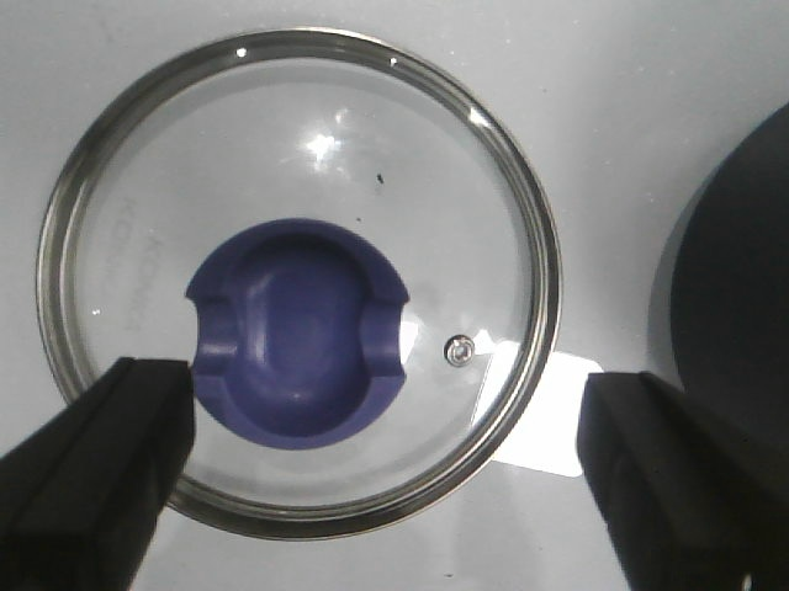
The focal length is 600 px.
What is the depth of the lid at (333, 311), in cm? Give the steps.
Physical span ≈ 17.6 cm
Endpoints: (120, 96), (482, 462)
Apparent span = √((482 − 120)² + (462 − 96)²) = 515 px
Depth = focal length × physical span ÷ apparent span = 600 × 17.6 ÷ 515 = 20.5 cm
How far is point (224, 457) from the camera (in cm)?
21.9
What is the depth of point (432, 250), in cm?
21.3
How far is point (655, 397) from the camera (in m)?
0.09
